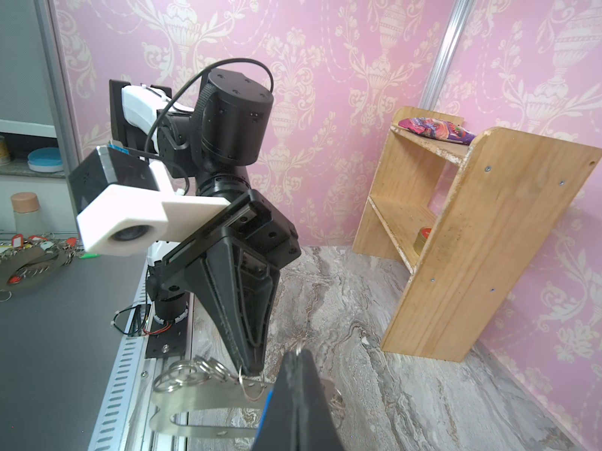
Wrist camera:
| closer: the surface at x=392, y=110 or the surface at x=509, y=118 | surface at x=509, y=118 |
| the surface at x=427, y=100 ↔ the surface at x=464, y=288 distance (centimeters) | 62 |
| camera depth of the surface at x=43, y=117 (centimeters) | 62 |
